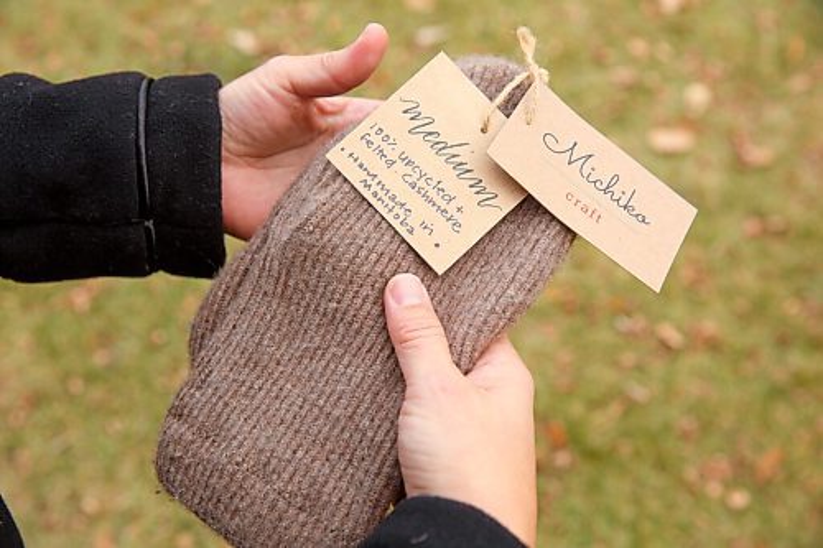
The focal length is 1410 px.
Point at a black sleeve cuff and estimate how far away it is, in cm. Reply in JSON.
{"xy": [185, 175], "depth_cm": 68.4}
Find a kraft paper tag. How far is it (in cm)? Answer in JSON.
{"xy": [430, 163], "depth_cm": 62.9}
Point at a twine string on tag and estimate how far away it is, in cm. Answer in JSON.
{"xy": [520, 78], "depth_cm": 61.9}
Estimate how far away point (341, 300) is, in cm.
62.8
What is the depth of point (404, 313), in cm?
61.0
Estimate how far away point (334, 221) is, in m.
0.630
